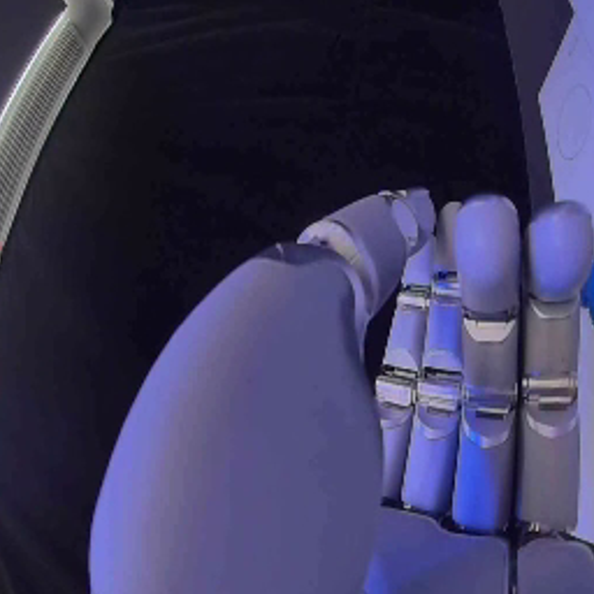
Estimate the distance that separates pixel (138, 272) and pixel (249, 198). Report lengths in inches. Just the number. 13.5
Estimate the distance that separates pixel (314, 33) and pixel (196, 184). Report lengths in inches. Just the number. 19.8
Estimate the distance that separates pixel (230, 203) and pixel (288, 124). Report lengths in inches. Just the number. 8.6
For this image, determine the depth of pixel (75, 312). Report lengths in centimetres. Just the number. 84.7
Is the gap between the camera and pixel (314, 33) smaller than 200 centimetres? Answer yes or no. Yes.
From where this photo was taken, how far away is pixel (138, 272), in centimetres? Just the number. 80.3
